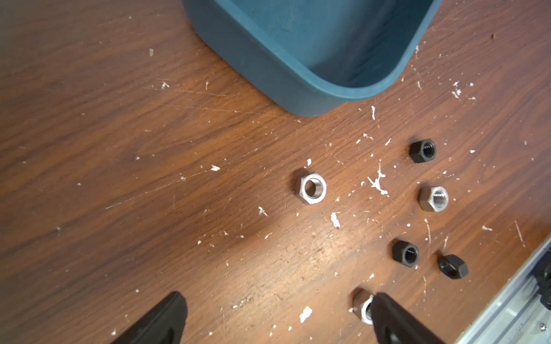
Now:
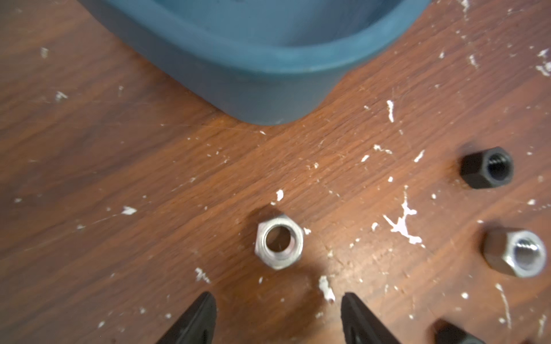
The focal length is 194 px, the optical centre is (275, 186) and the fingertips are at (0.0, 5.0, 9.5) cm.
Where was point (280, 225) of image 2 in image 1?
[313, 179]
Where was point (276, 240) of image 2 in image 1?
[309, 188]
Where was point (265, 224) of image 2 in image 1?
[304, 178]
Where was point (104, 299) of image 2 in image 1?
[201, 226]
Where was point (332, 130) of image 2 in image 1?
[340, 122]
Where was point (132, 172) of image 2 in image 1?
[216, 142]
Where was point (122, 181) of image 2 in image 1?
[210, 148]
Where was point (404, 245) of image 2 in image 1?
[378, 195]
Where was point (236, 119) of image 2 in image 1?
[286, 111]
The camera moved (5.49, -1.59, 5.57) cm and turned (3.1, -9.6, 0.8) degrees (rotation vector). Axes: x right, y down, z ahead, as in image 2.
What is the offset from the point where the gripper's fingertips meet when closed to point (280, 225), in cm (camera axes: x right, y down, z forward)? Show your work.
Match in image 1: (313, 179)
Lens distortion: small
With the camera's turn undone = (313, 179) rotated by (-3.1, 9.6, -0.8) degrees = (348, 189)
Disparity in x = 348 - 280 = 68 px
Pixels from centre = 348 - 275 = 73 px
Depth = (focal length · move right - pixels from centre · move ahead) / disparity = (194 · 5.49 - 73 · 5.57) / 68 = (1065.06 - 406.61) / 68 = 658.45 / 68 = 9.7 cm
Right of the camera ≈ 0.3 cm
Down from the camera ≈ 1.8 cm
From the fingertips = (right, down, depth) - fingertips = (0.3, 1.8, 9.7) - (0.0, 5.0, 9.5) = (0.3, -3.2, 0.2) cm
If I closed now, would that point be between the fingertips? no
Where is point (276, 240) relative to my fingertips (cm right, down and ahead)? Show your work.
Match in image 1: (309, 188)
Lens distortion: small
With the camera's turn undone = (309, 188) rotated by (-3.1, 9.6, -0.8) degrees = (344, 198)
Disparity in x = 344 - 276 = 68 px
Pixels from centre = 344 - 275 = 69 px
Depth = (focal length · move right - pixels from centre · move ahead) / disparity = (194 · 5.49 - 69 · 5.57) / 68 = (1065.06 - 384.33) / 68 = 680.73 / 68 = 10.0 cm
Right of the camera ≈ 0.0 cm
Down from the camera ≈ 2.6 cm
From the fingertips = (right, down, depth) - fingertips = (0.0, 2.6, 10.0) - (0.0, 5.0, 9.5) = (0.0, -2.4, 0.5) cm
If I closed now, would that point be between the fingertips? no
